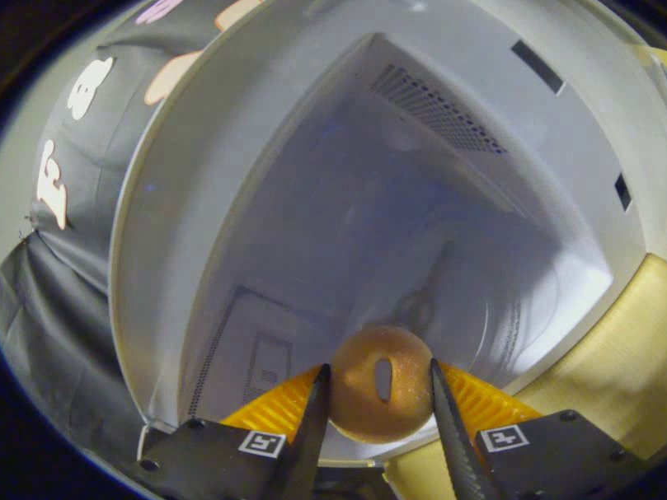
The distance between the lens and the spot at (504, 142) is 0.069 metres.
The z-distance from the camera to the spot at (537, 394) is 0.122 metres.
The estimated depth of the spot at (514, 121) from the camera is 0.057 metres.
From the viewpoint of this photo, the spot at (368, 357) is 0.121 metres away.
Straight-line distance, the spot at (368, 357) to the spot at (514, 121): 0.129 metres.
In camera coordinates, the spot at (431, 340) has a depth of 0.190 metres.
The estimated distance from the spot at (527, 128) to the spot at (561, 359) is 0.182 metres.
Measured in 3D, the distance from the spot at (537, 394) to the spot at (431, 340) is 0.104 metres.
